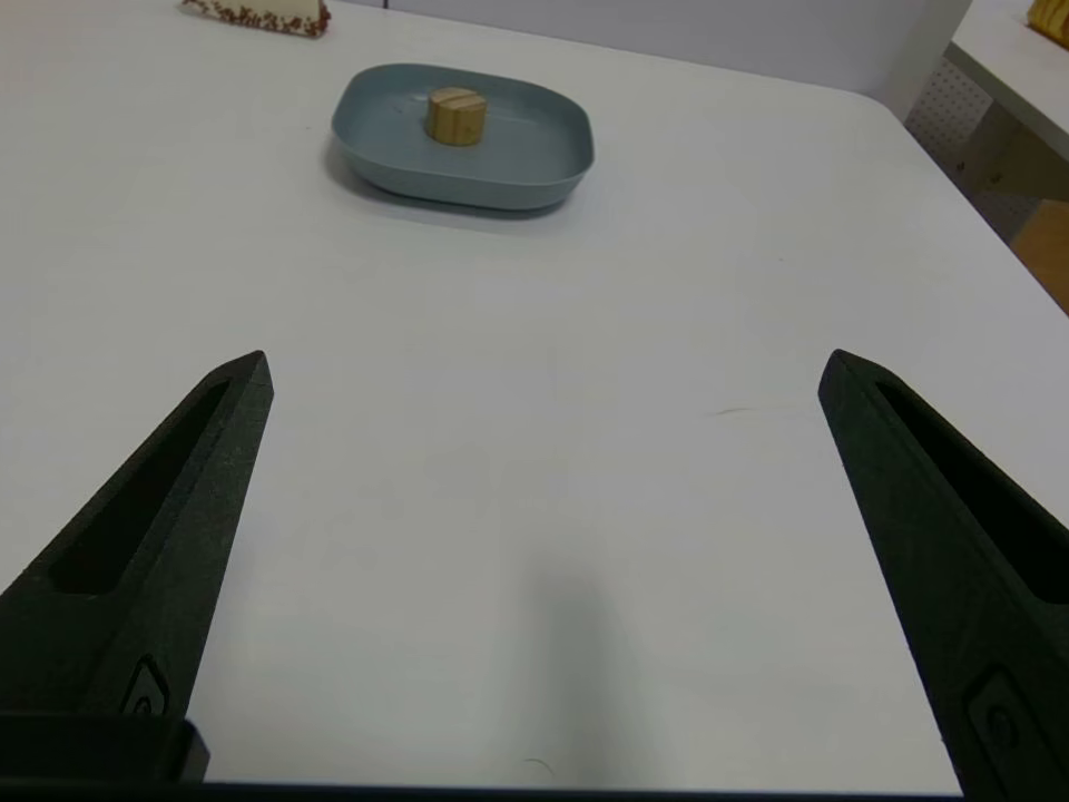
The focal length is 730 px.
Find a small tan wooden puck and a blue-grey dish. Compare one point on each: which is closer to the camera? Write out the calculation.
Small tan wooden puck: at (453, 107), depth: about 38.8 cm
Blue-grey dish: at (468, 182), depth: about 33.6 cm
Depths: 33.6 < 38.8
Closer to the camera: blue-grey dish
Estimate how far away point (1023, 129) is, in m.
0.828
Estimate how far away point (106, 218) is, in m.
0.310
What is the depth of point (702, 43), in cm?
56.7
